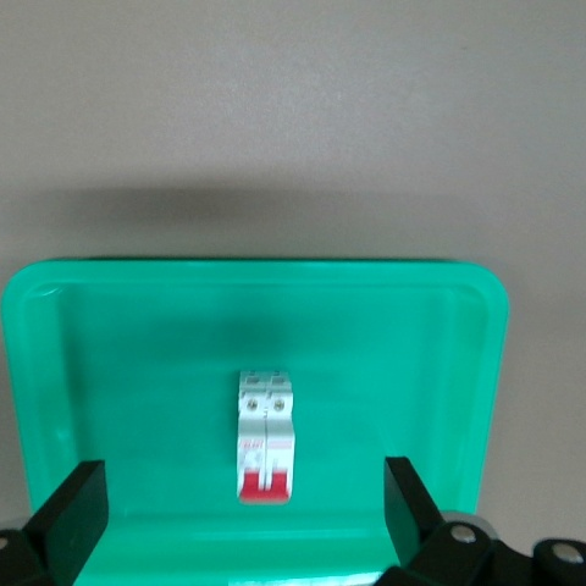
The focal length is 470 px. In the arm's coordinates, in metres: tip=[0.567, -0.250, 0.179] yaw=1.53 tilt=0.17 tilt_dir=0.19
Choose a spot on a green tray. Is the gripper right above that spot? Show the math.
Green tray: at (128, 350)
Spot straight below the gripper: (248, 310)
Offset right in the image ≈ -0.087 m
Offset up in the image ≈ -0.029 m
Image right, in the arm's axes = (cos(yaw), sin(yaw)) = (cos(1.53), sin(1.53)) = (0.041, 0.999)
Image up, in the arm's axes = (-sin(yaw), cos(yaw)) = (-0.999, 0.041)
Move = offset right * image right + offset up * image up = -0.087 * (0.041, 0.999) + (-0.029) * (-0.999, 0.041) = (0.025, -0.088) m
Goal = tip + move = (0.567, -0.250) + (0.025, -0.088) = (0.592, -0.338) m
Length of the move = sqrt(0.025^2 + (-0.088)^2) = 0.091 m
Lined up (within 0.02 m)? 0.091 >= 0.02, so no
